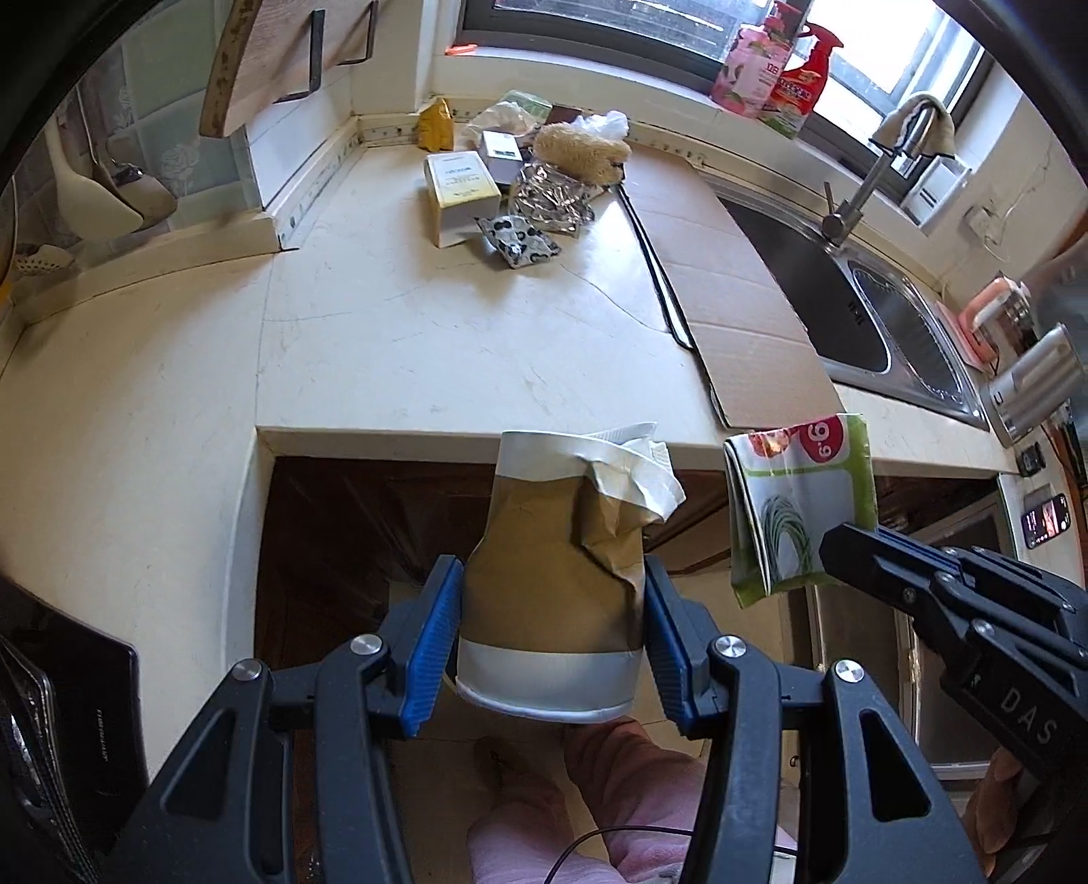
> Would a person facing the camera see the packet at x=796, y=504 to the left of the crushed brown-and-white paper cup?
Yes
> In the image, which direction should the packet at x=796, y=504 be nudged to increase its distance from the crushed brown-and-white paper cup, left or right?
Right
